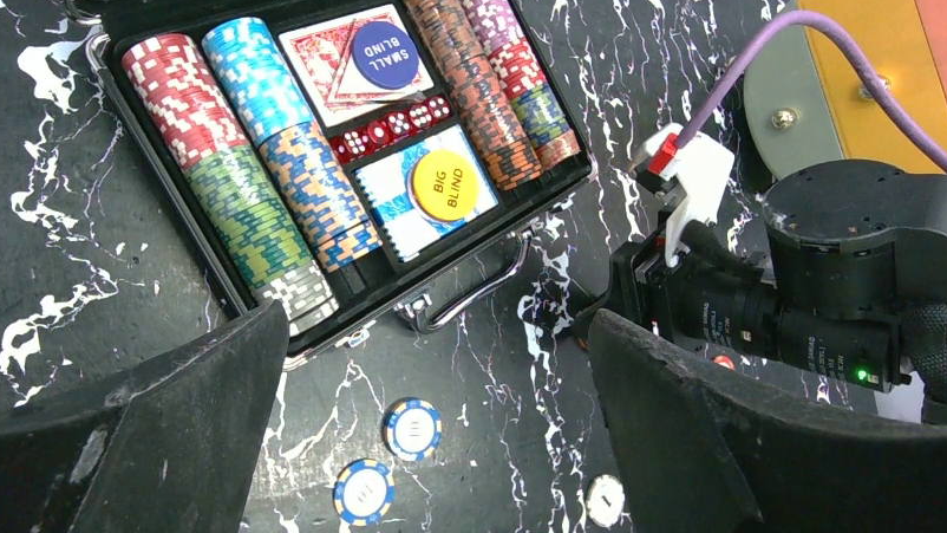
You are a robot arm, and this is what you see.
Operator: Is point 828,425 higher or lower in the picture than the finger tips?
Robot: Lower.
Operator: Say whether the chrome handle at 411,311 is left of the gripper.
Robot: Yes
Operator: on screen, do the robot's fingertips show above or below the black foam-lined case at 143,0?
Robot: Below.
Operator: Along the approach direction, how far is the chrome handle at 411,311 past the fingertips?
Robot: 9.9cm forward.
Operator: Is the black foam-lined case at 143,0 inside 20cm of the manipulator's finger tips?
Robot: No
